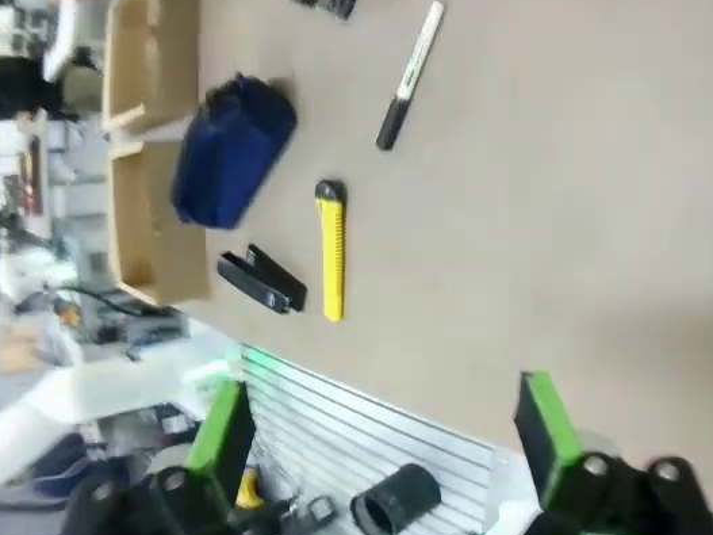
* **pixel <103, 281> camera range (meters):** 2.241
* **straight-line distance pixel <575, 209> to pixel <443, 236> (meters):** 0.117
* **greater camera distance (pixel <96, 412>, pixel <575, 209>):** pixel <96, 412>
